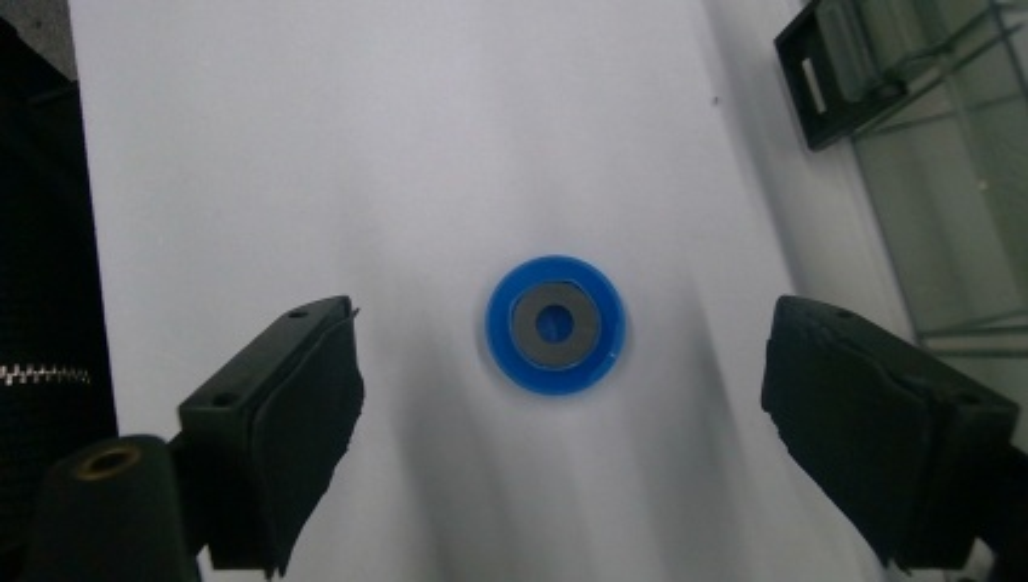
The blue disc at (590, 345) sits 11 cm from the camera.
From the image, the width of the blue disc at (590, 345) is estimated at 3 cm.
